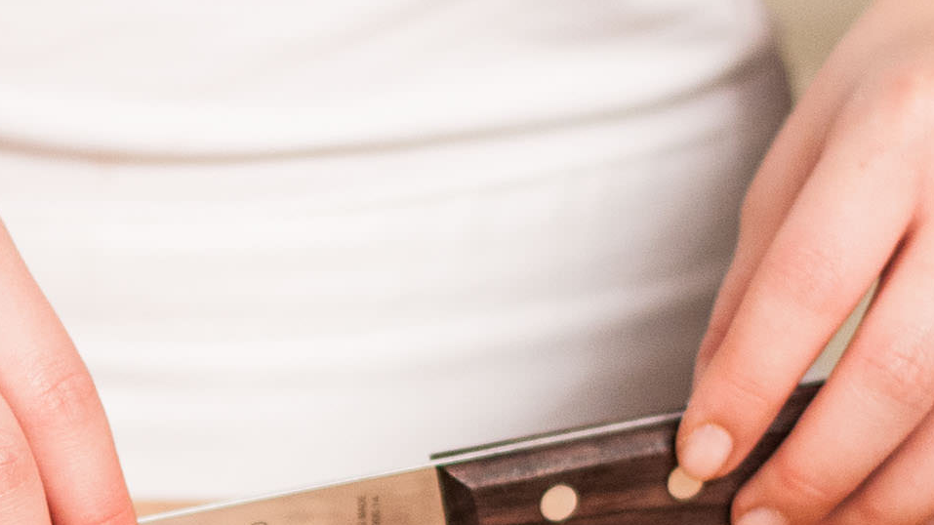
Operator: What distance is the wooden knife handle from the camera at, in millimetres? Leave out the unit.
Robot: 677
Operator: I'd like the distance from the camera to the kitchen knife. (in millimetres) Leave out the unit.
Robot: 668
Operator: how far between pixel (x=307, y=304) and the kitchen knife seen at (x=397, y=520)
(in millimetres) Leave out the unit.
Robot: 112
Operator: Let me know the depth of pixel (x=370, y=160). (in millimetres) Leave out the unit.
Robot: 761
Operator: Pixel (x=307, y=304) is how far from the camera, in millimetres? Leave out the unit.
Robot: 766
